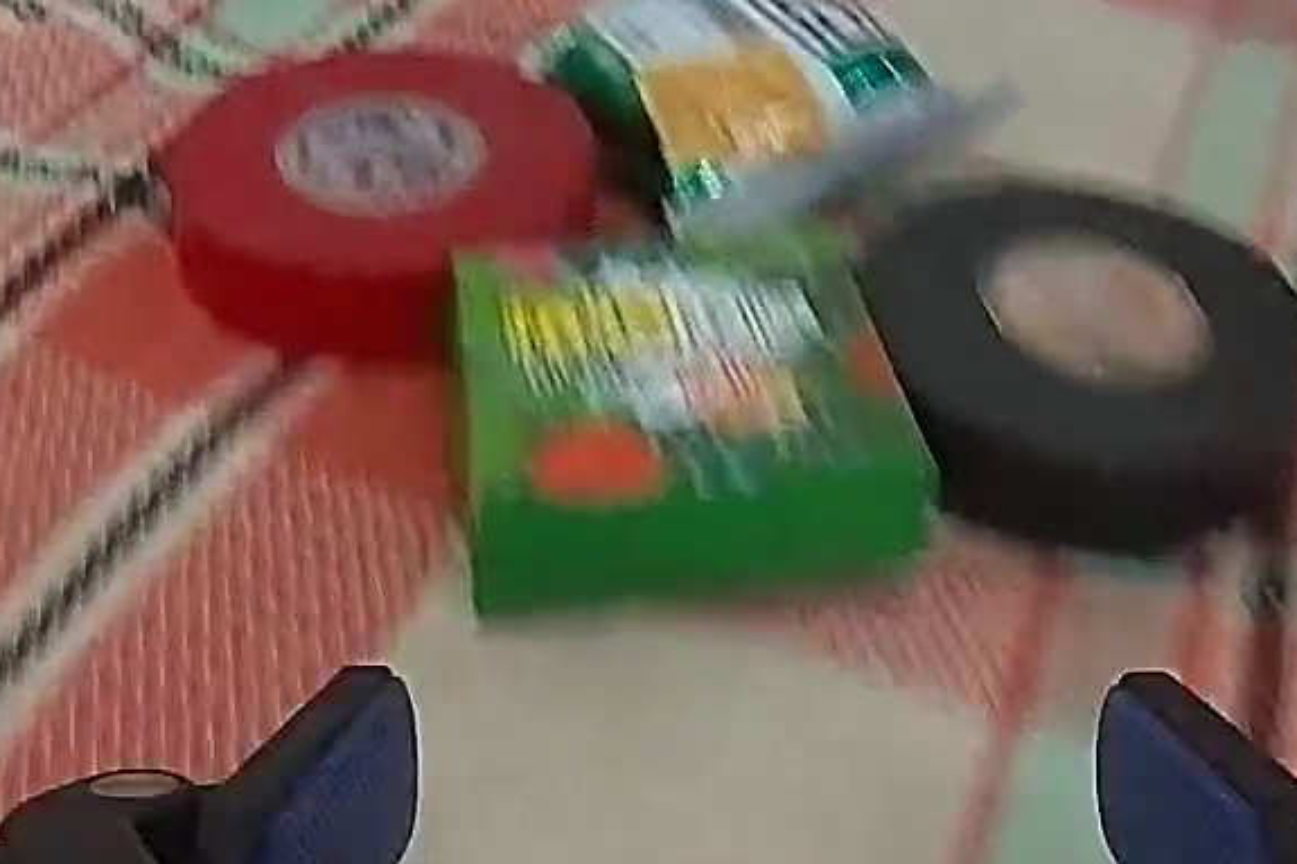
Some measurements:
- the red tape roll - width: 7.1 cm
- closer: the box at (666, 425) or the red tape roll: the box
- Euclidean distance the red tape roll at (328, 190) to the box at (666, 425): 8.4 cm
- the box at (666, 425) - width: 5.9 cm
